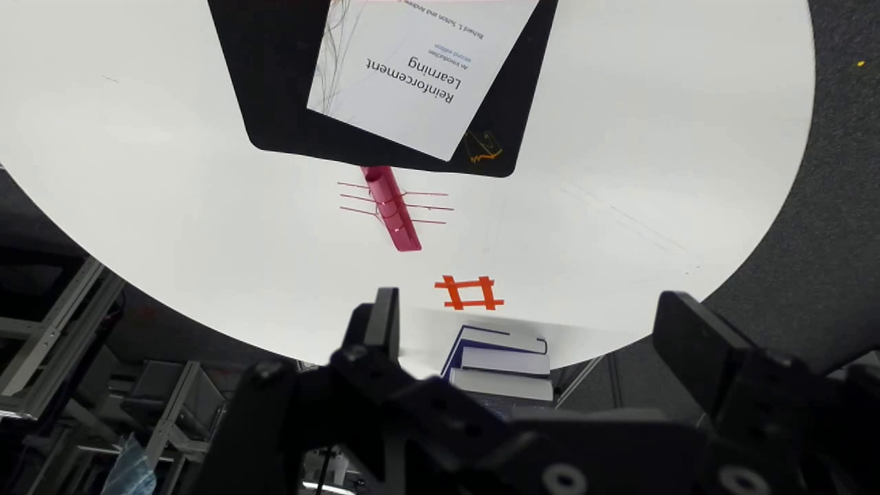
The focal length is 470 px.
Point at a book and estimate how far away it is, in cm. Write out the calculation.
Pixel: (484, 382)
Edge pixels: (450, 378), (552, 390)
Apparent size = √((552 − 450)² + (390 − 378)²) = 103 px
True size ≈ 21.4 cm
Depth = focal length × true size / apparent size = 470 × 21.4 / 103 = 97.7 cm
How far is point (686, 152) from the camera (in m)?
0.611
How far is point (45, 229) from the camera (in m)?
2.448
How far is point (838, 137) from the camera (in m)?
1.420
